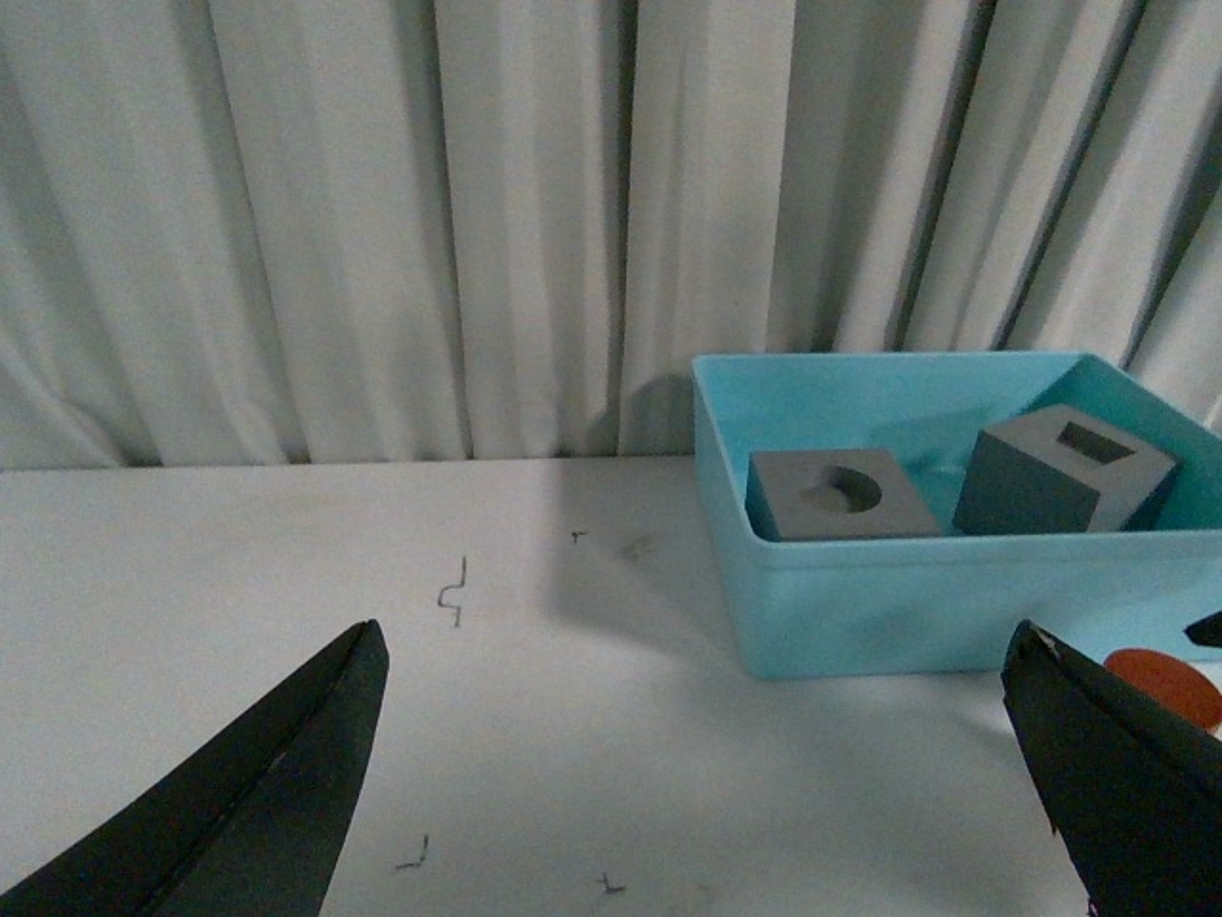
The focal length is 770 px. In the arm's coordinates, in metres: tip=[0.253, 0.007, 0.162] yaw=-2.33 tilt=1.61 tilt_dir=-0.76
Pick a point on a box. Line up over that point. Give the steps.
Box: pixel (917, 602)
Going straight down, the gripper lands: below the picture
Offset right in the picture ≈ 0.156 m
Offset up in the picture ≈ 0.241 m
Picture right, in the arm's axes = (cos(yaw), sin(yaw)) = (cos(-2.33), sin(-2.33)) = (-0.688, -0.725)
Picture up, in the arm's axes = (-sin(yaw), cos(yaw)) = (0.725, -0.688)
Move = offset right × picture right + offset up × picture up = 0.156 × (-0.688, -0.725) + 0.241 × (0.725, -0.688) = (0.067, -0.279) m
New position = tip + move = (0.253, 0.007) + (0.067, -0.279) = (0.320, -0.272) m
Distance to move = √(0.067² + (-0.279)²) = 0.287 m
Lined up before the move (within 0.02 m)? 0.287 ≥ 0.02, so no
